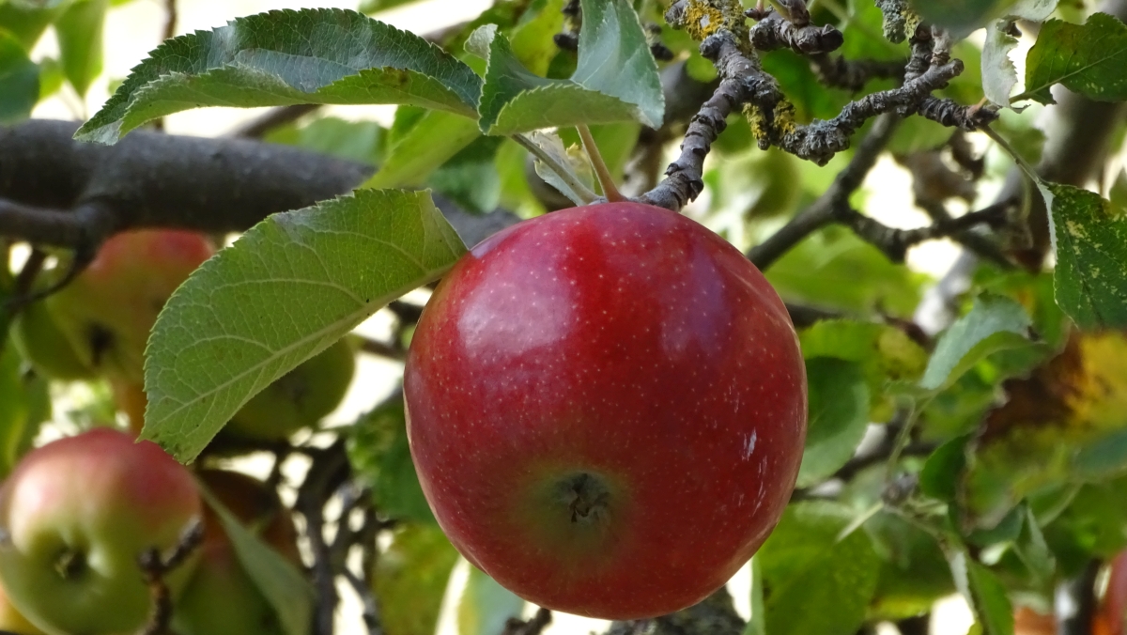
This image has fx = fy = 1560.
Operator: Can the hand, opened 0.2 m, get around the apple on tree at x=608, y=410?
Robot: Yes.
Operator: How long would a straight line from the sunlit leaf at x=288, y=70 to the apple on tree at x=608, y=410 be?
Robot: 0.092 m.
